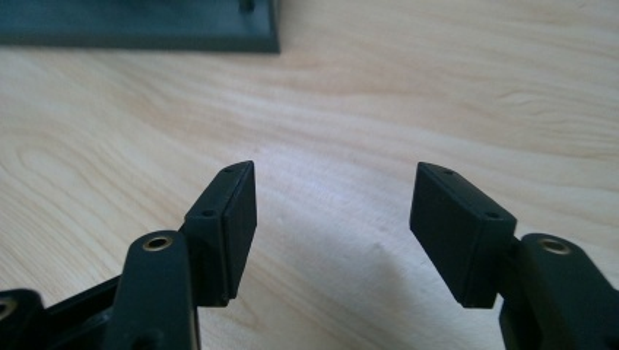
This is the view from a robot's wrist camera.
**Question:** At what distance from the camera does pixel (364, 117) appear? A rough figure will do. Answer in a sentence.
**Answer:** It's roughly 16 centimeters from the lens.

**Question:** What's the distance to pixel (19, 134) from the camera position? A rough figure will do. Tell me briefly.
**Answer:** Roughly 17 centimeters.

**Question:** Tell me the distance from the viewpoint to pixel (19, 72). A rough figure will do. Tell me briefly.
**Answer:** About 19 centimeters from the camera.

**Question:** How far away does pixel (559, 16) sit from the point where this was shot? A rough figure will do. Answer in a sentence.
**Answer:** It's about 19 centimeters away.

**Question:** Pixel (117, 131) is how far from the camera? A rough figure will do. Answer in a sentence.
**Answer:** It's 16 centimeters away.

**Question:** What's the depth of pixel (178, 139) in this frame? A rough figure will do. Tell me briefly.
**Answer:** Roughly 16 centimeters from the viewpoint.

**Question:** Where along the depth axis is pixel (167, 126), counting from the camera? A rough figure will do. Answer in a sentence.
**Answer:** It's roughly 16 centimeters from the lens.

